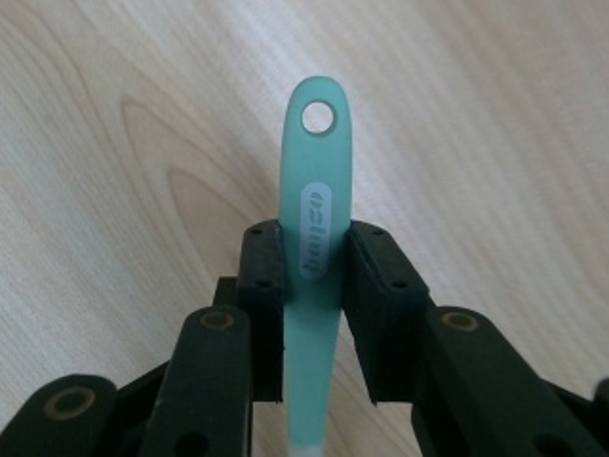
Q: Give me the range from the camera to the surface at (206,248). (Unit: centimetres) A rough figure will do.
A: 15 centimetres
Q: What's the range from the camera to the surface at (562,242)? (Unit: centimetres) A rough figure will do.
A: 17 centimetres
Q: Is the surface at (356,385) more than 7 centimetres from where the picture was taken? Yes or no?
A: yes
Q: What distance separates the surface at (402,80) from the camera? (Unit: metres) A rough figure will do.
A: 0.15 metres
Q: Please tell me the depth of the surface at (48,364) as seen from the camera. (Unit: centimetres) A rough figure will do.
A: 14 centimetres
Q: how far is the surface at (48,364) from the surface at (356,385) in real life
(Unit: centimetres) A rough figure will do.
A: 12 centimetres
